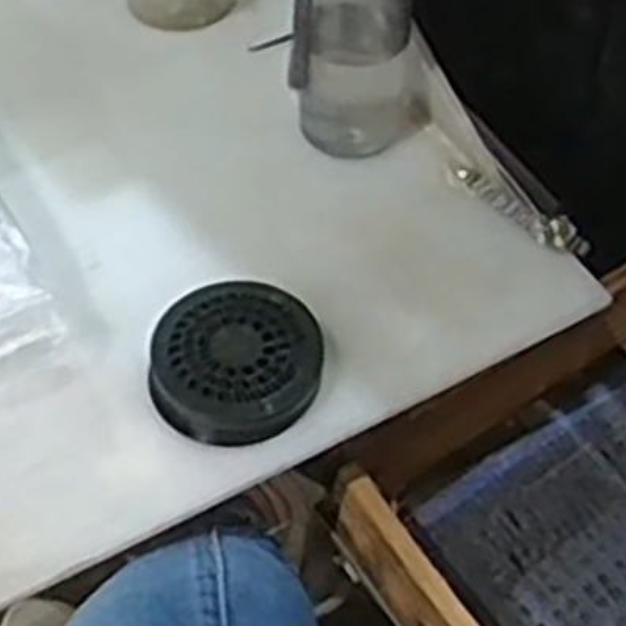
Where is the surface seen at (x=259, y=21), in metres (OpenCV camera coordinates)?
(-0.041, -0.222, 0.880)

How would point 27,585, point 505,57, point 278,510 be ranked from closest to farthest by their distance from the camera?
point 27,585 < point 278,510 < point 505,57

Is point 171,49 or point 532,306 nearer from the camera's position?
point 532,306

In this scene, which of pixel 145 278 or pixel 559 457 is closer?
pixel 145 278

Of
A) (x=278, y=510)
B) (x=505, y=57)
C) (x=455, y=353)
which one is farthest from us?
(x=505, y=57)

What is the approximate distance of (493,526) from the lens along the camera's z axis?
0.795m

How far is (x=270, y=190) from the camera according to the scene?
0.787 metres

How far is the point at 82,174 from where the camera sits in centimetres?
79.2

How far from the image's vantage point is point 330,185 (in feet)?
2.630

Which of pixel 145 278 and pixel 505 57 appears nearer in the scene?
pixel 145 278

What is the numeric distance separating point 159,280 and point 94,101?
0.565ft

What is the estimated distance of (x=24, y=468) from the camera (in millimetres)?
657

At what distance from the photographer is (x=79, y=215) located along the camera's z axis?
2.525ft

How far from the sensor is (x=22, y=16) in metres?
0.881

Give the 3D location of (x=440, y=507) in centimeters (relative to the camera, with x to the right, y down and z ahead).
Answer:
(8.6, 13.2, 80.1)

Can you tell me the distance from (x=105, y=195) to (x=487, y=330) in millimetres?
272

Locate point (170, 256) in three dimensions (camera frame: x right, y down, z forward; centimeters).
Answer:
(-9.2, -3.7, 75.1)

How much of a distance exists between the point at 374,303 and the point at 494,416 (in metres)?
0.173

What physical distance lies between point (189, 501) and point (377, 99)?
316 millimetres

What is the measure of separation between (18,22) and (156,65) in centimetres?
11.8

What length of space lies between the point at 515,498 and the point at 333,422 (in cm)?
19.9

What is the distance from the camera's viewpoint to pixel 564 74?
2.844 feet

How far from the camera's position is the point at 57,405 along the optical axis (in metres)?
0.684
